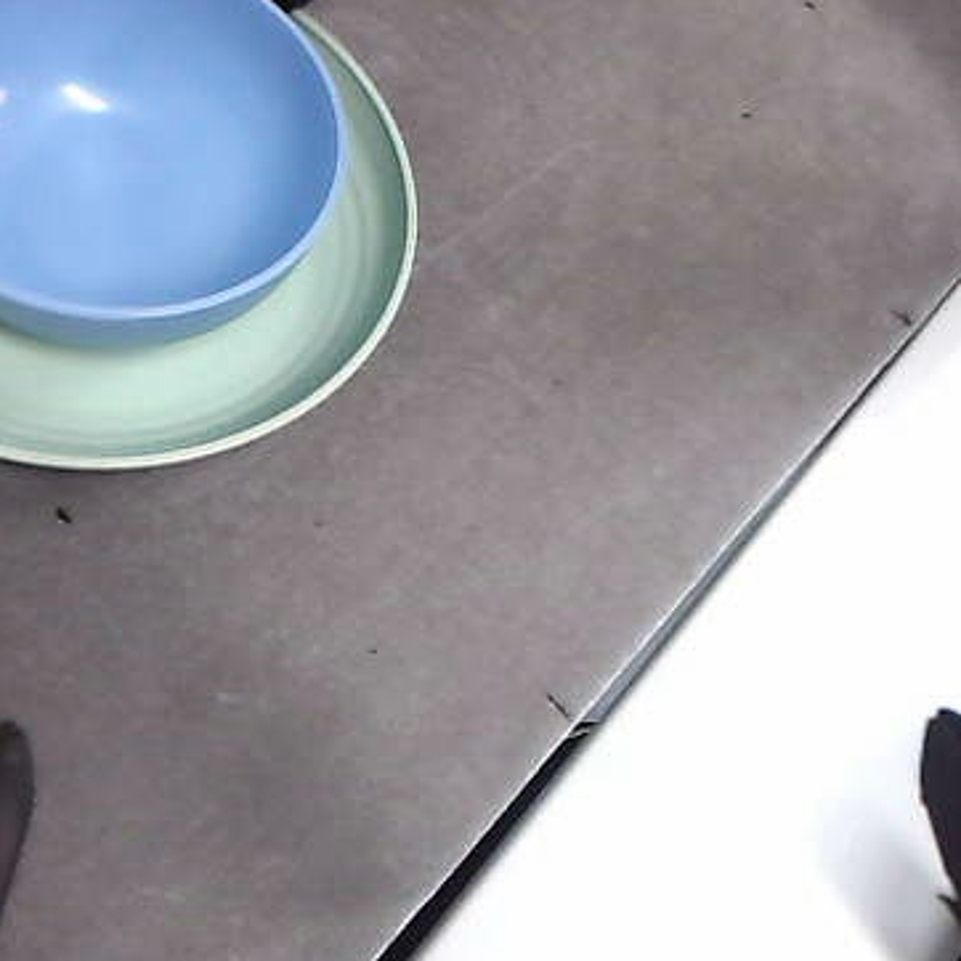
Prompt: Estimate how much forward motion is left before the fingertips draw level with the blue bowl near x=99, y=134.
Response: ~31.1cm.

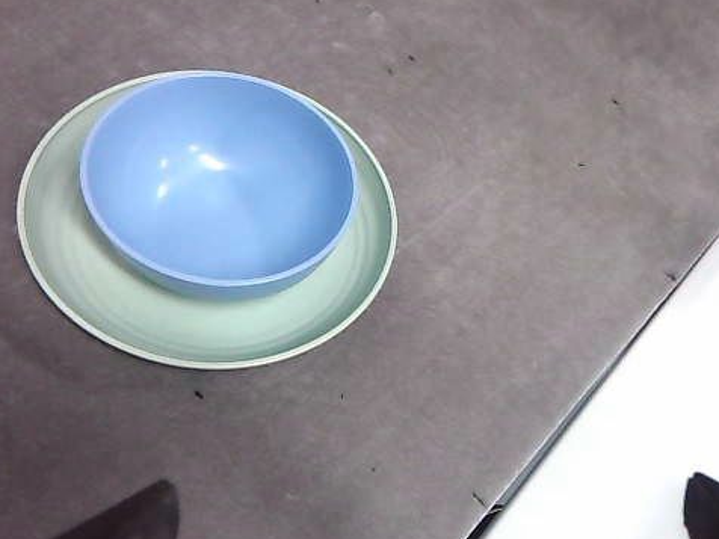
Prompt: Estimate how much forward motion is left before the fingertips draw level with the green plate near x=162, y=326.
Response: ~23.6cm.

